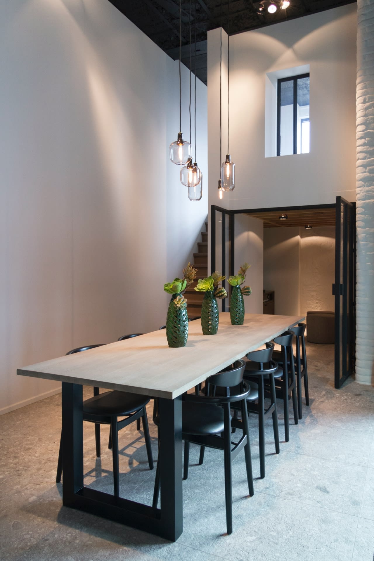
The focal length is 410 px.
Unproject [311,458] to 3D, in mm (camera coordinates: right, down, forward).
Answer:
(890, 1271, 2912)

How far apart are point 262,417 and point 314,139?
3967 mm

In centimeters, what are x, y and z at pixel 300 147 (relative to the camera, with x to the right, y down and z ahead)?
(206, -241, 736)

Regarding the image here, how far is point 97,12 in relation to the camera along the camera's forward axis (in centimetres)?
502

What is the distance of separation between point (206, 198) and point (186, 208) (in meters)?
0.82

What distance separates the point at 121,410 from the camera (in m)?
2.47

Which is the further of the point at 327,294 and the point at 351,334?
the point at 327,294

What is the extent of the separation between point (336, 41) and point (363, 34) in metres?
0.67

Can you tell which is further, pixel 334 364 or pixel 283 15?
pixel 283 15

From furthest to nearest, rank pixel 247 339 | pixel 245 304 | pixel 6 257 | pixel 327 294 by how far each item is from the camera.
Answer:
pixel 327 294
pixel 245 304
pixel 6 257
pixel 247 339

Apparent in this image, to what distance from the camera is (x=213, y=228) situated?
5559 millimetres

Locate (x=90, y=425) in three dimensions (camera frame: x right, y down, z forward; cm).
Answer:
(-84, 127, 355)

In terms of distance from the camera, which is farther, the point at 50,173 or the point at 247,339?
the point at 50,173

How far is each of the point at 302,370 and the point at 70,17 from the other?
462 cm

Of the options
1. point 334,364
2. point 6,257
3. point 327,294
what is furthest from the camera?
point 327,294

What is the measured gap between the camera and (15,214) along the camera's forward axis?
12.9 ft

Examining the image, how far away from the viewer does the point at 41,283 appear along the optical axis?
4.25 metres

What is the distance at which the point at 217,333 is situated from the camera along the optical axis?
341cm

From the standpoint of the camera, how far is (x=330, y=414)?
375cm

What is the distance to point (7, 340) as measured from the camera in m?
3.85

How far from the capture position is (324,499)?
2385 mm

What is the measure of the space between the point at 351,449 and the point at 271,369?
0.97 meters

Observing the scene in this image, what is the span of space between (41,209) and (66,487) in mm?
2847
